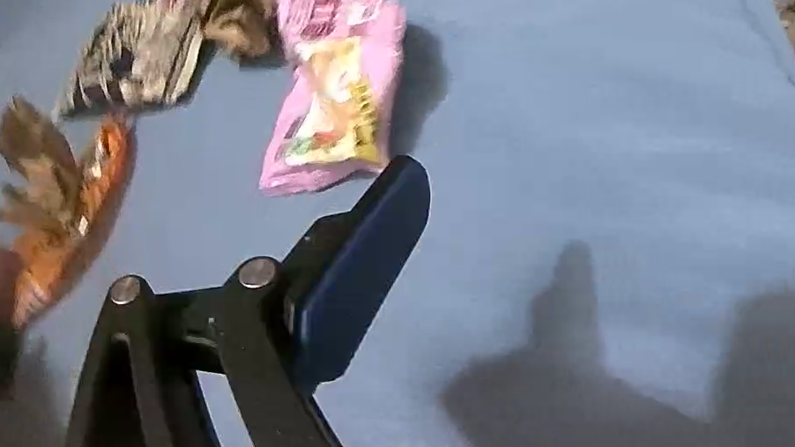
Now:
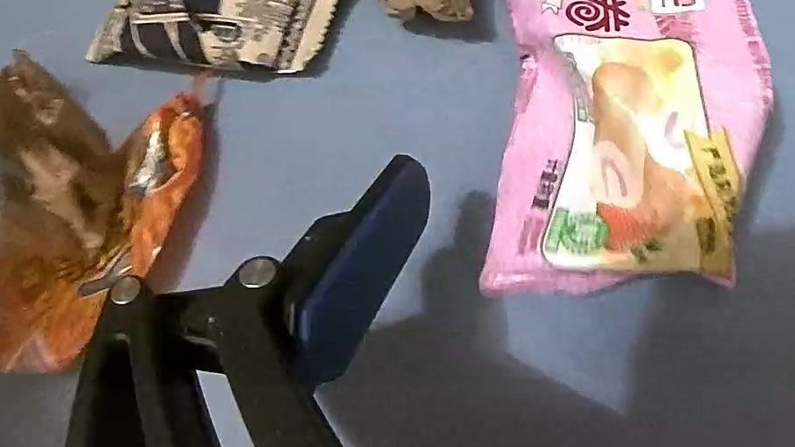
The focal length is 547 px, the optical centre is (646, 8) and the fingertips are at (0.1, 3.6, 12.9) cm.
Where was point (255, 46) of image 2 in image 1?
[151, 90]
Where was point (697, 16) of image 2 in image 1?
[372, 22]
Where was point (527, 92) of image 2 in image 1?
[294, 87]
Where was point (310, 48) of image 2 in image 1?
[182, 86]
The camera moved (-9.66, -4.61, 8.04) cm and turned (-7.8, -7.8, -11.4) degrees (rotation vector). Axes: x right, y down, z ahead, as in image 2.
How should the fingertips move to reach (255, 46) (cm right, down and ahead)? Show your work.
In image 1: (151, 90)
Lens distortion: too large to triangulate
Depth ~ 13.9 cm
Right of the camera ~ -12.3 cm
Down from the camera ~ 1.2 cm
From the fingertips = (right, down, depth) - fingertips = (-12.3, 1.2, 13.9) - (0.1, 3.6, 12.9) = (-12.4, -2.4, 1.0) cm
Would the fingertips close on that exact spot? no
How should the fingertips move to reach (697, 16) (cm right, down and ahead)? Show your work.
In image 1: (372, 22)
Lens distortion: too large to triangulate
Depth ~ 14.3 cm
Right of the camera = (x - centre x) * depth / focal length = (697 - 646) * 14.3 / 547 = 1.3 cm
Down from the camera = (y - centre y) * depth / focal length = (16 - 8) * 14.3 / 547 = 0.2 cm
From the fingertips = (right, down, depth) - fingertips = (1.3, 0.2, 14.3) - (0.1, 3.6, 12.9) = (1.2, -3.4, 1.4) cm
Would the fingertips close on that exact spot? no
